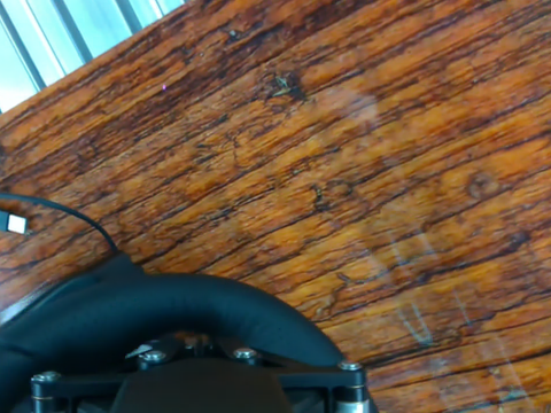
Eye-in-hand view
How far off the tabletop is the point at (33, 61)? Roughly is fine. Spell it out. Zero centimetres
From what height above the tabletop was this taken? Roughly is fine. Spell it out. Thirty-five centimetres
